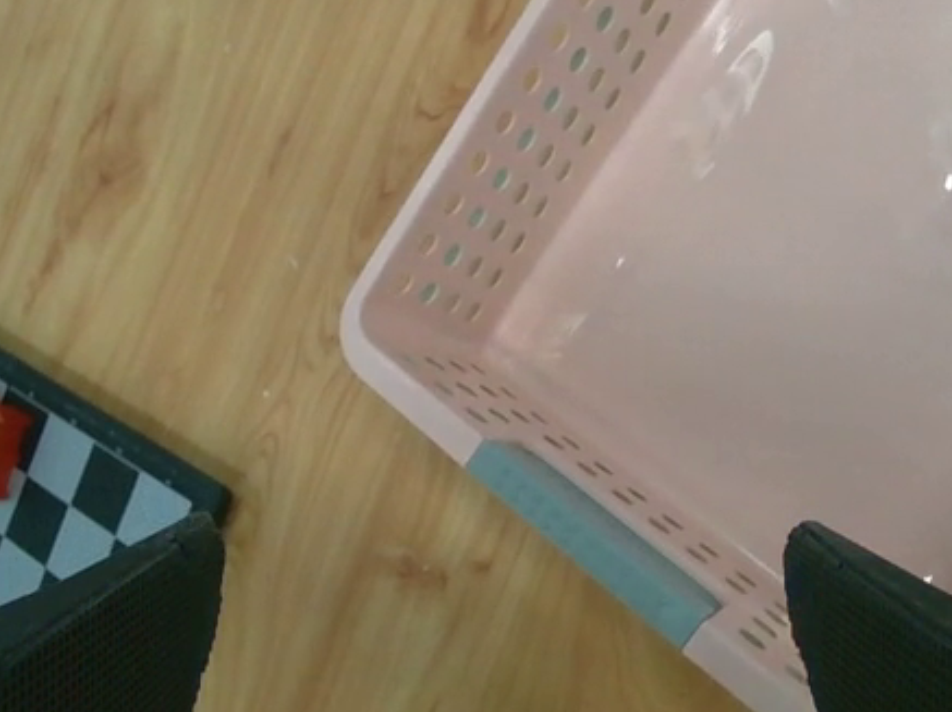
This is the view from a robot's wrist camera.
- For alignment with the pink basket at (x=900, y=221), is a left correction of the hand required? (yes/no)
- no
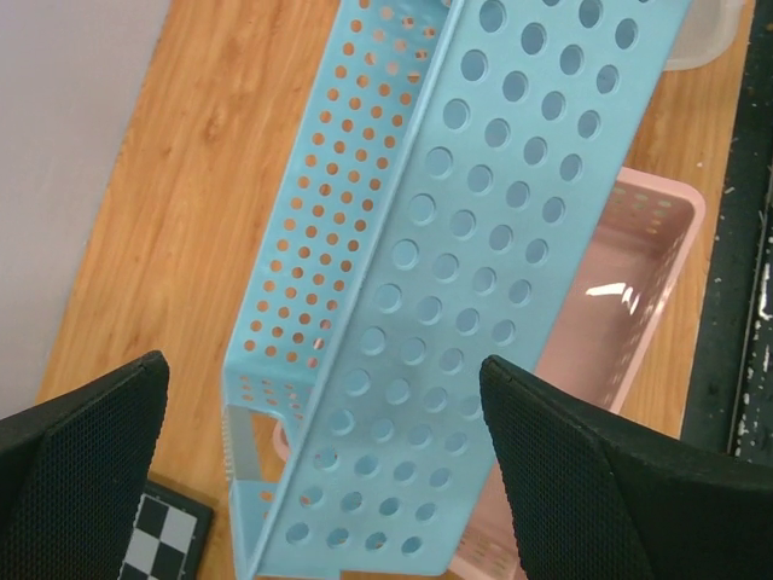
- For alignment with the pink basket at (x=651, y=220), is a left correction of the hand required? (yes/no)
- no
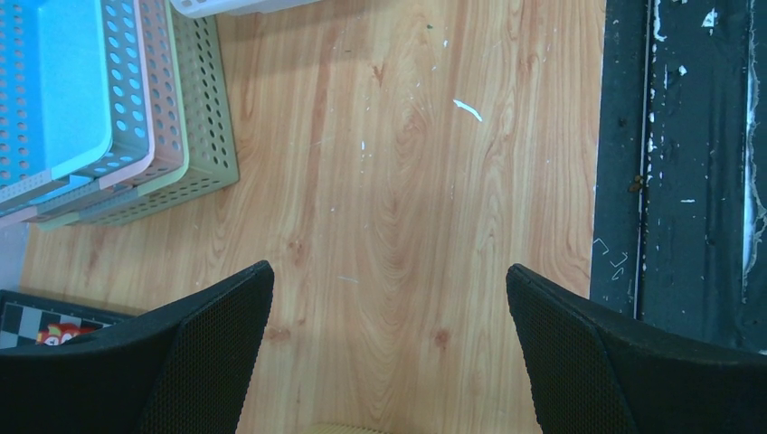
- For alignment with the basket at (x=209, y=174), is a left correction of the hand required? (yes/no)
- yes
